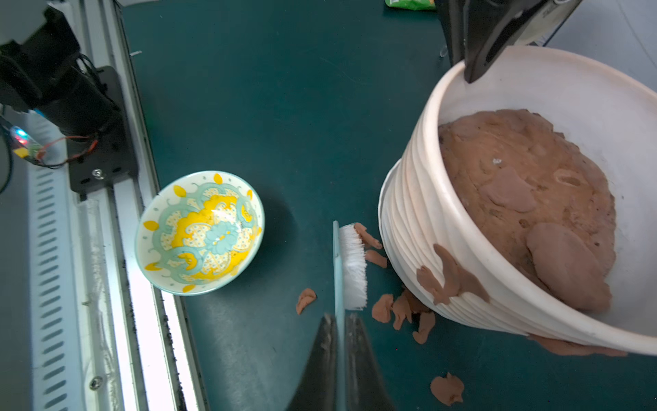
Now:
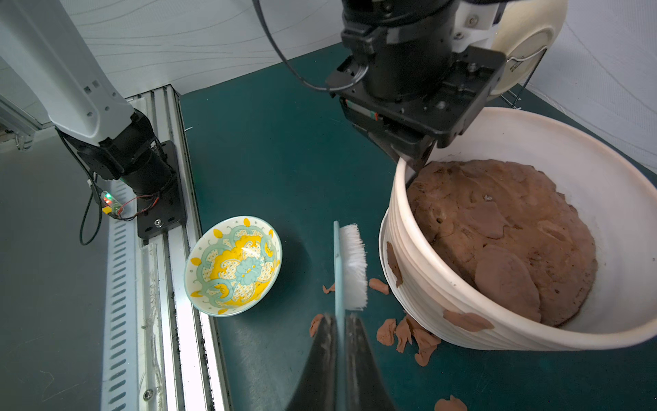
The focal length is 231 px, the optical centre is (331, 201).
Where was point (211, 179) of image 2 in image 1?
[171, 121]
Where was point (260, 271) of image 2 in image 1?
[237, 238]
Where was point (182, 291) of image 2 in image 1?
[135, 261]
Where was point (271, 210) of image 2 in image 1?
[248, 164]
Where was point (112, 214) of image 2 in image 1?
[30, 158]
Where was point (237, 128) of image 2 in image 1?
[204, 58]
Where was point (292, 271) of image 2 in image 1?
[276, 239]
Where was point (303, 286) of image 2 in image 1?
[288, 256]
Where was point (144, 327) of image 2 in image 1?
[86, 303]
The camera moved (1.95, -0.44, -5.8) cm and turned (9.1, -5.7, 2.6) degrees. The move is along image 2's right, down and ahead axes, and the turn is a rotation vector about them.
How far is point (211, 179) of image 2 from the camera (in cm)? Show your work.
Same point in image 1: (171, 121)
Lens distortion: small
With the camera's turn undone = (171, 121) rotated by (-9.1, 5.7, -2.6) degrees = (206, 170)
Shift in y = 170 - 179 = -9 px, too small to triangulate
Estimated depth: about 44.4 cm
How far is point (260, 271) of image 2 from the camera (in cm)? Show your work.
Same point in image 1: (237, 238)
Lens distortion: small
With the camera's turn undone = (237, 238) rotated by (-9.1, 5.7, -2.6) degrees = (262, 279)
Shift in y = 279 - 271 = 8 px, too small to triangulate
Estimated depth: about 32.8 cm
